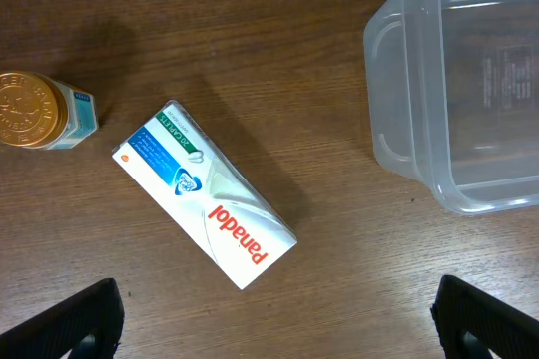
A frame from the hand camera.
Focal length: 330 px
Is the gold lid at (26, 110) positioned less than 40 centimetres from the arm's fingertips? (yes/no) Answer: yes
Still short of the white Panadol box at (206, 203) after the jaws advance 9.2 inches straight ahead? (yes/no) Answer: no
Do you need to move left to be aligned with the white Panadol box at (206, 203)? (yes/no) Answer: yes
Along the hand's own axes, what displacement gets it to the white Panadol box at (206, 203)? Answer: left by 4.7 centimetres / down by 3.1 centimetres / forward by 10.6 centimetres
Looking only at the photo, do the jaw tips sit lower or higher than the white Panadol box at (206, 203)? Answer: lower
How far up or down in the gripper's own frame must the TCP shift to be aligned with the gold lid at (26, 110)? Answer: up by 3.2 centimetres
